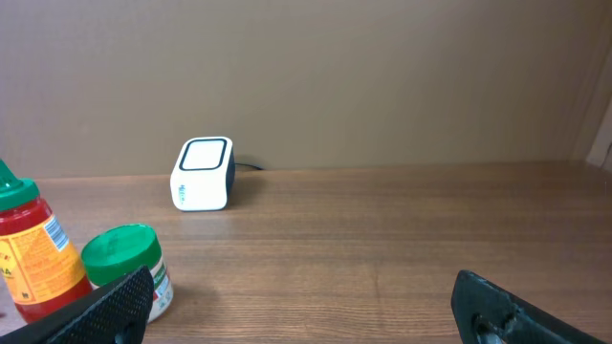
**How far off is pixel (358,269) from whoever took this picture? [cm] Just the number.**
36.9

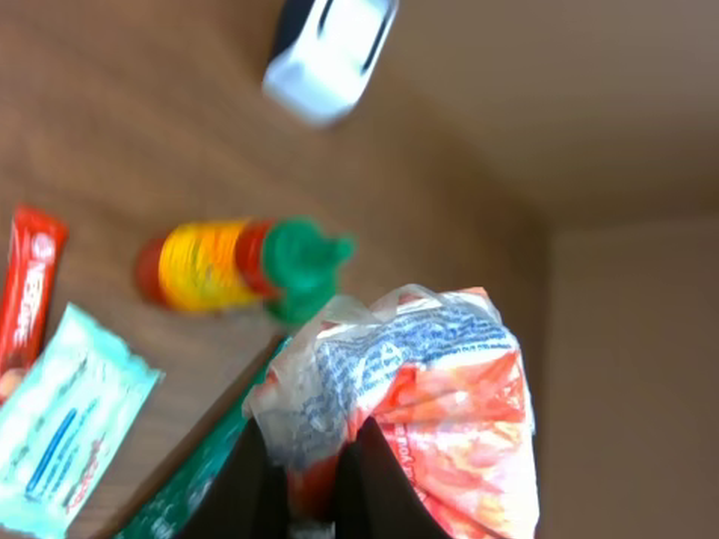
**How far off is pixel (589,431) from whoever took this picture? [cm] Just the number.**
86.5

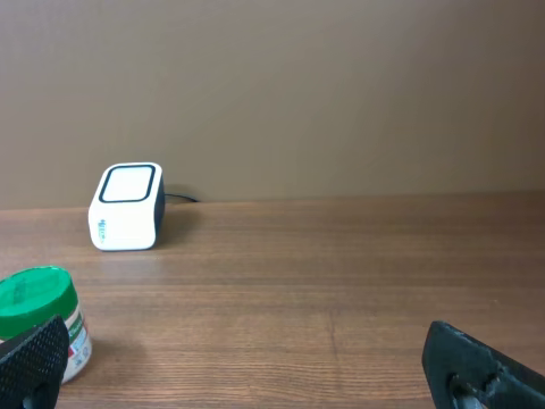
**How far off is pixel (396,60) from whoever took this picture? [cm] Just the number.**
56.0

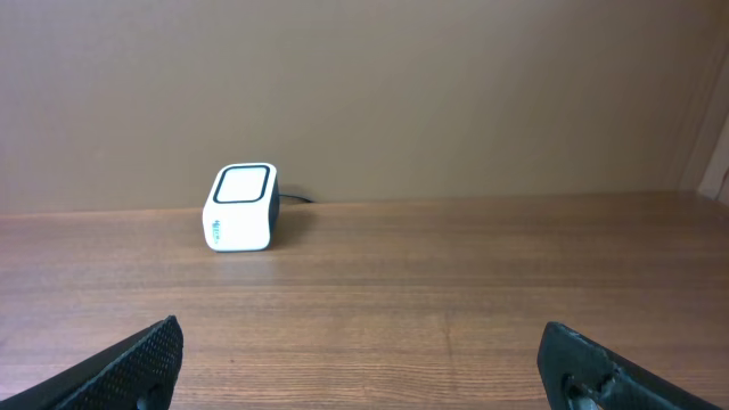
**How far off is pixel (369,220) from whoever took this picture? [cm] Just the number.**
57.8

